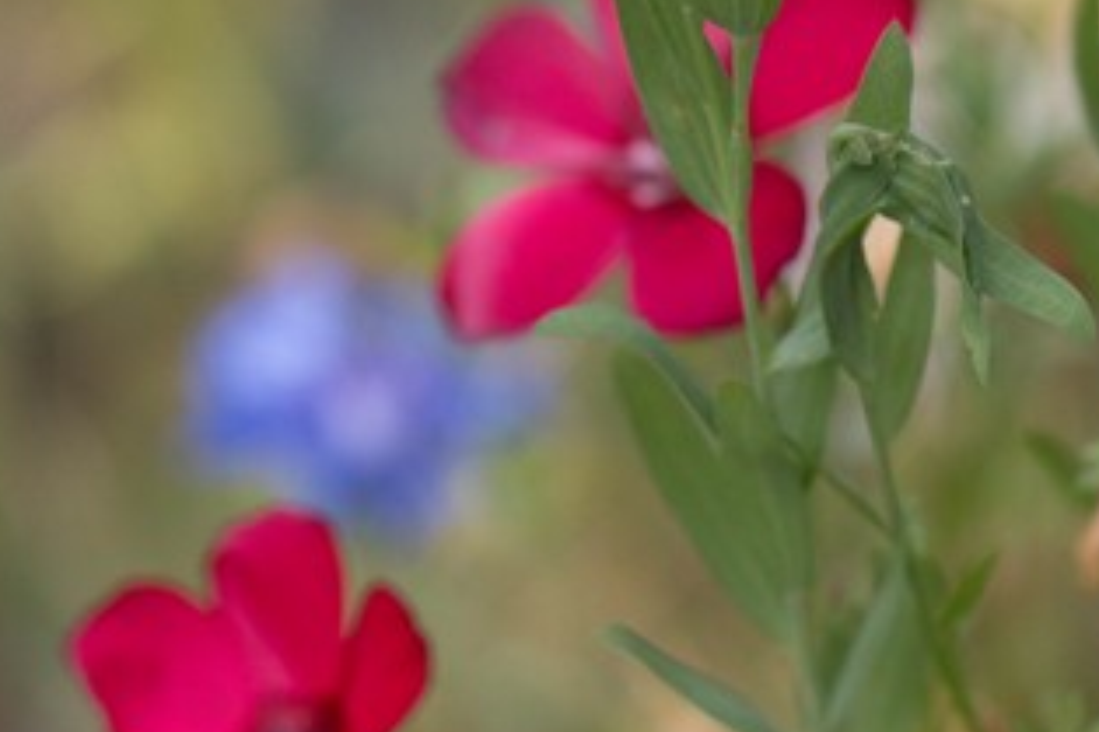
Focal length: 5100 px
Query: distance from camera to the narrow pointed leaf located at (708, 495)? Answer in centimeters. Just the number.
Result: 29.4
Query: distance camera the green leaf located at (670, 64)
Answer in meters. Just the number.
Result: 0.284
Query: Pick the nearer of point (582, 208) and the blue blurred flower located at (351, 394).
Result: point (582, 208)
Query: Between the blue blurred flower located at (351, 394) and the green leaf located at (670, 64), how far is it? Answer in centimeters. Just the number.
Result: 23.3
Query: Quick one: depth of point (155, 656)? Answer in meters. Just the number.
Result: 0.324
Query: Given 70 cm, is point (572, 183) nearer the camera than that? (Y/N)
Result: Y
